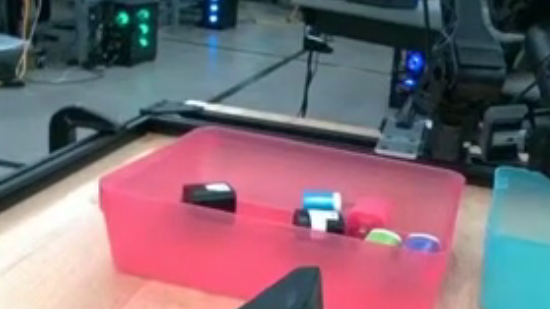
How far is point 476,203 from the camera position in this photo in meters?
0.668

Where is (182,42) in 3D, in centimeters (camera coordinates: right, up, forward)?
(-75.6, 94.7, 566.6)

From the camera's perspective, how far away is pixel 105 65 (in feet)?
16.235

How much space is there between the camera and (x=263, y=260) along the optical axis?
1.451 ft

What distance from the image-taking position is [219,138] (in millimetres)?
630

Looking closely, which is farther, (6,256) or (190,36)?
(190,36)

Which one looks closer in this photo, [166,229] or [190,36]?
[166,229]

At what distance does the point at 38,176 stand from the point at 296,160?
235 mm

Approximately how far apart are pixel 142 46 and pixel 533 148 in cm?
484.8

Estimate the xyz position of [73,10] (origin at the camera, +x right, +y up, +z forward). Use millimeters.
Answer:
(-1394, 1015, 4868)

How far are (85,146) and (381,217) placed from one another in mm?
332

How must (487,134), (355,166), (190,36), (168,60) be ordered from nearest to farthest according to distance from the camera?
(487,134) < (355,166) < (168,60) < (190,36)

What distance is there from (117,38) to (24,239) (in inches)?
183.20

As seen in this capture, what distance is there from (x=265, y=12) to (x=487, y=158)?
18.291 ft

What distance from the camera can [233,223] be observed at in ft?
1.441

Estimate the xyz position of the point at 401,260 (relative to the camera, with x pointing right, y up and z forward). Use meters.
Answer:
(0.082, -0.069, 0.406)

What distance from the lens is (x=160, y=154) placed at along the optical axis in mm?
556

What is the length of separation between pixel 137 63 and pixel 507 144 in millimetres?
4821

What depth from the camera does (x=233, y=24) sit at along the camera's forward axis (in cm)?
587.2

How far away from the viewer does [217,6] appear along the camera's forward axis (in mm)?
5754

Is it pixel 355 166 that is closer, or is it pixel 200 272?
pixel 200 272

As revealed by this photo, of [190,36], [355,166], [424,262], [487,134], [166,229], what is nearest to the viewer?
[424,262]

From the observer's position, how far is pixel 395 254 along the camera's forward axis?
0.406m
